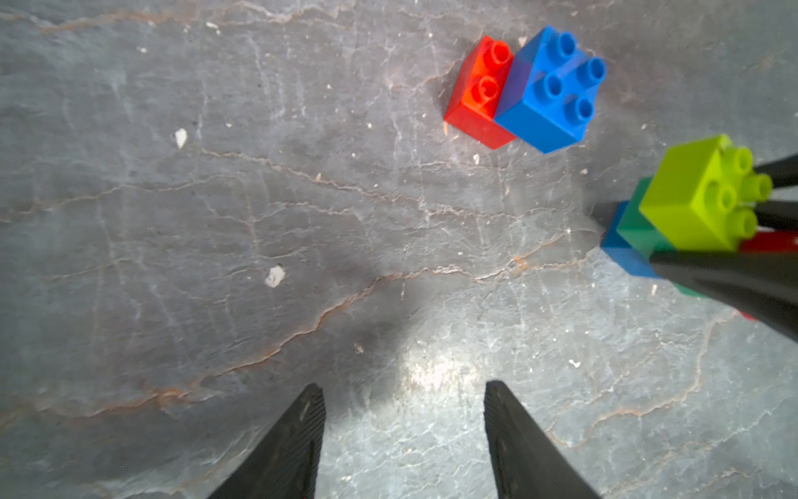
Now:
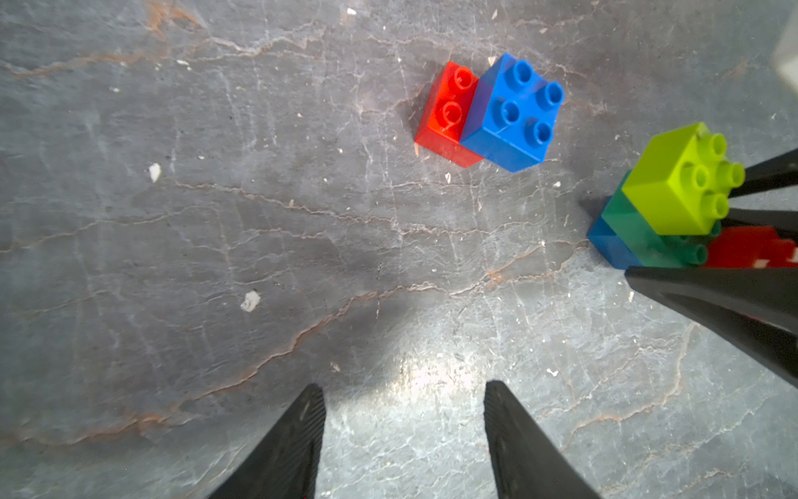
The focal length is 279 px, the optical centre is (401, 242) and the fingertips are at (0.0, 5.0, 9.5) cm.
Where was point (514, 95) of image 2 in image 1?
[555, 69]
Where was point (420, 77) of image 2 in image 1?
[451, 54]
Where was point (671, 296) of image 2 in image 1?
[703, 286]
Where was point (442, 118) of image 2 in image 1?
[477, 93]
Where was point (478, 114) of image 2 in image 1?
[515, 89]
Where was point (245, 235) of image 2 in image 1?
[271, 208]
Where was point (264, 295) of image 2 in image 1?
[289, 270]
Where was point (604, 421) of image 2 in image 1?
[624, 416]
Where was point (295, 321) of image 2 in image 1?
[320, 299]
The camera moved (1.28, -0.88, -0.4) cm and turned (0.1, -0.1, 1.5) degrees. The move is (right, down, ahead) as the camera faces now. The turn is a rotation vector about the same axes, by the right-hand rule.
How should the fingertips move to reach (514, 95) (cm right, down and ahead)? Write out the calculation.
Same point in image 1: (555, 69)
Lens distortion: small
Corrected for the turn = (555, 69) rotated by (-0.1, 0.1, -1.5) degrees = (551, 66)
Disparity in x = 551 − 514 = 37 px
Pixels from centre = 551 − 401 = 150 px
Depth = (focal length × move right − pixels from centre × move ahead) ÷ disparity = (279 × 1.28 − 150 × (-0.4)) ÷ 37 = (357.12 − (-60)) ÷ 37 = 417.12 ÷ 37 = 11.3 cm
Right of the camera ≈ 4.6 cm
Down from the camera ≈ -5.6 cm
Offset = (right, down, depth) − fingertips = (4.6, -5.6, 11.3) − (0.0, 5.0, 9.5) = (4.6, -10.6, 1.8) cm
Would closing now pinch that exact spot? no
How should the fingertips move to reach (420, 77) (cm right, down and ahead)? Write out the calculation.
Same point in image 1: (451, 54)
Lens distortion: small
Corrected for the turn = (451, 54) rotated by (-0.1, 0.1, -1.5) degrees = (447, 53)
Disparity in x = 447 − 420 = 27 px
Pixels from centre = 447 − 401 = 46 px
Depth = (focal length × move right − pixels from centre × move ahead) ÷ disparity = (279 × 1.28 − 46 × (-0.4)) ÷ 27 = (357.12 − (-18.4)) ÷ 27 = 375.52 ÷ 27 = 13.9 cm
Right of the camera ≈ 0.9 cm
Down from the camera ≈ -7.7 cm
Offset = (right, down, depth) − fingertips = (0.9, -7.7, 13.9) − (0.0, 5.0, 9.5) = (0.9, -12.7, 4.4) cm
Would closing now pinch that exact spot? no
